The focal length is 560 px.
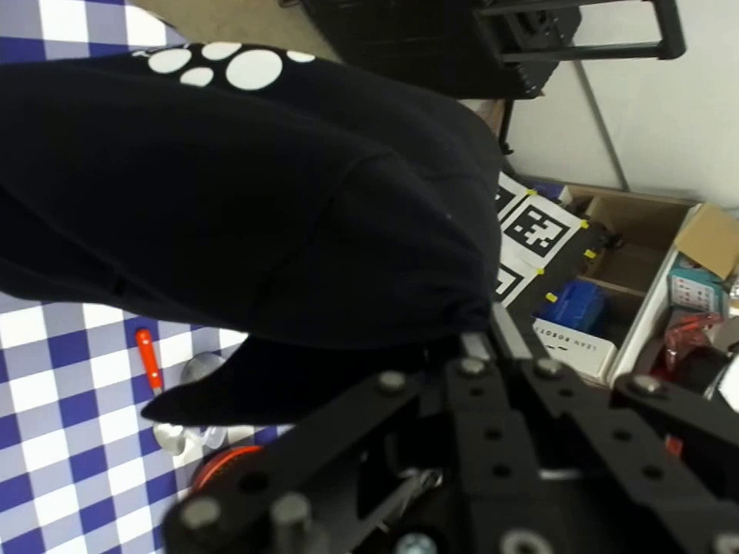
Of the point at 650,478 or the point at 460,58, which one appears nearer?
the point at 650,478

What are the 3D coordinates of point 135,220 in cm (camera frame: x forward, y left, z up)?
(15.9, 6.6, 1.6)

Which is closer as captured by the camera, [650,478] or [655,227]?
[650,478]

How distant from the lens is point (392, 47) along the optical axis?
151.0 centimetres

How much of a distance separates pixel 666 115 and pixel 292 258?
5.038 ft

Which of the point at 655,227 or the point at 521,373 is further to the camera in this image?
the point at 655,227

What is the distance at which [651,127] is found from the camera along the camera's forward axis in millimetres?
1476

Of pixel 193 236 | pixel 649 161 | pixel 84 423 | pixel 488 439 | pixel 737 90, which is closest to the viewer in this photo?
pixel 488 439

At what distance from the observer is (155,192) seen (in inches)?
6.24

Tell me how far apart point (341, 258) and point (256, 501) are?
0.079 meters

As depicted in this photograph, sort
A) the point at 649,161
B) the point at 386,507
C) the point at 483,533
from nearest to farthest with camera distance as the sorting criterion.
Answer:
1. the point at 483,533
2. the point at 386,507
3. the point at 649,161

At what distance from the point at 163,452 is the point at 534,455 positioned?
0.841 metres

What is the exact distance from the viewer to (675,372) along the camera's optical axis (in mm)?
1359

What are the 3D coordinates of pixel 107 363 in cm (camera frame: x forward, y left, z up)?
(74.2, 34.4, -11.4)

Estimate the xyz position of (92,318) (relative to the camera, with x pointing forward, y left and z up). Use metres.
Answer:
(0.715, 0.350, -0.052)

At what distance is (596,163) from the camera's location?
1770 millimetres

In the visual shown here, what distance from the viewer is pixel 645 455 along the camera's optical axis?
0.304 ft

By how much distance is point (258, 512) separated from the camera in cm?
8.5

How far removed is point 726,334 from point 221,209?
1.532 metres

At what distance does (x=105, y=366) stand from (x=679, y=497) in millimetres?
771

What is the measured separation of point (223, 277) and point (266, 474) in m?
0.076

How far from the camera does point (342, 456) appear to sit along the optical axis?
10.0 cm

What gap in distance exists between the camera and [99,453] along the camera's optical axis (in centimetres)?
76.4
